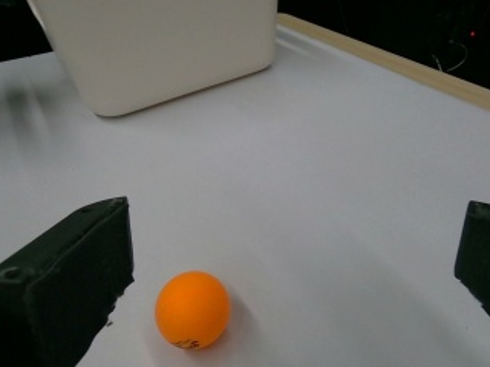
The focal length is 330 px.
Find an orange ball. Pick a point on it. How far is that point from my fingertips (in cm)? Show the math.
Where the fingertips would meet: at (286, 202), depth ≈ 11.2 cm
Orange ball: at (193, 306), depth ≈ 16.6 cm
Ahead = object depth - fingertip depth = 16.6 - 11.2 = 5.4 cm
Right of the fingertips ≈ -4.2 cm
Down from the fingertips ≈ 5.5 cm
Distance = √(ahead² + right² + down²) = √(5.4² + (-4.2)² + 5.5²) = 8.8 cm
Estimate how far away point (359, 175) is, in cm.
28.3
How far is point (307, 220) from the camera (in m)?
0.248
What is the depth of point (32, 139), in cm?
33.5
